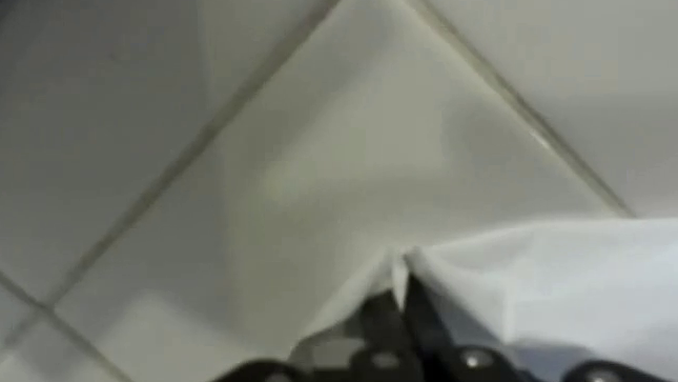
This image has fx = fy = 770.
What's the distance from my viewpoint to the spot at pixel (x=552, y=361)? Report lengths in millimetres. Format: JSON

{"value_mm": 160}

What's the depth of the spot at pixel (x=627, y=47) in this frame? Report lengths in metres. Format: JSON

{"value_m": 0.155}

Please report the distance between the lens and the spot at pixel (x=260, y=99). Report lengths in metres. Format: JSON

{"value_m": 0.162}

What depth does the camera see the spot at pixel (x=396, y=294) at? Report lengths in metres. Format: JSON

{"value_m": 0.157}

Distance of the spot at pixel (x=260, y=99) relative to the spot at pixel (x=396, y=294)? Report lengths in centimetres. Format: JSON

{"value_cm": 4.9}

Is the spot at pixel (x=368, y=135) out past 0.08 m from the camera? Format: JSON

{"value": true}

